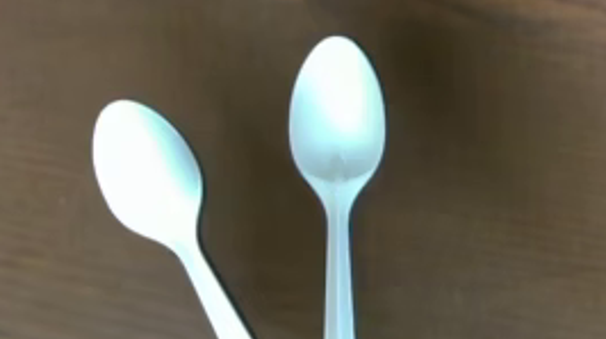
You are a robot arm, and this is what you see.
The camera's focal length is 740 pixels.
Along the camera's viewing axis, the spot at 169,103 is 30.1 cm out.
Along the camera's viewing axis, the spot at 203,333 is 27.6 cm out.
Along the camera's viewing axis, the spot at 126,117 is 29.8 cm out.
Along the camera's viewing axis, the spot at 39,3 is 31.5 cm out.
